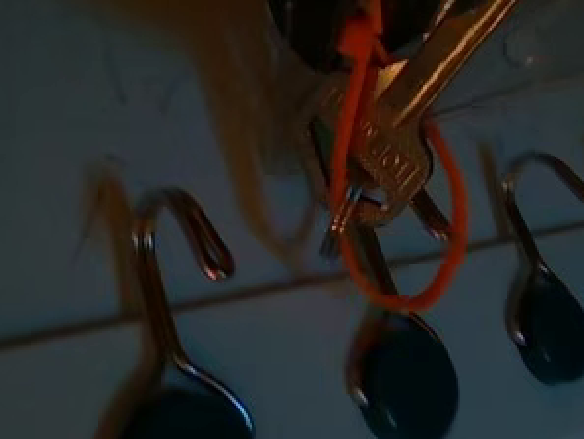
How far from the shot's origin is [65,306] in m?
0.093

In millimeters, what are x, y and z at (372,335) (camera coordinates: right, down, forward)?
(12, 17, 119)

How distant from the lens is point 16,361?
0.088 metres

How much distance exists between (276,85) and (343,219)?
2.3cm

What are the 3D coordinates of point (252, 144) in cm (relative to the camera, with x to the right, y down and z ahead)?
(-0.6, -1.1, 11.3)

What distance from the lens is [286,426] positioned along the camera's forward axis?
0.352ft

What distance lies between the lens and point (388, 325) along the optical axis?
12.2cm

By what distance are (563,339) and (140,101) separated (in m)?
0.089

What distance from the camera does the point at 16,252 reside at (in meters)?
0.090

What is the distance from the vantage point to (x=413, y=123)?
0.099 metres

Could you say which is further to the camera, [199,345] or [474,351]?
[474,351]

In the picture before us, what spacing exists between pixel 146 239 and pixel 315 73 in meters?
0.030

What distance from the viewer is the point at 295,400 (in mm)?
109

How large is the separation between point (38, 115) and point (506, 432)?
9.0cm

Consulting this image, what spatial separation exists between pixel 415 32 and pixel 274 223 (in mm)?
39

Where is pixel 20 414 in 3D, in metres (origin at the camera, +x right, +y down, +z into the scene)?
(-0.030, 0.021, 0.088)

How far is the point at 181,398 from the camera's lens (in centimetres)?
9.8

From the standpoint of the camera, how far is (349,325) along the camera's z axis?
117 millimetres

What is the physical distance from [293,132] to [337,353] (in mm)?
33

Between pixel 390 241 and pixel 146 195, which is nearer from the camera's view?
pixel 146 195
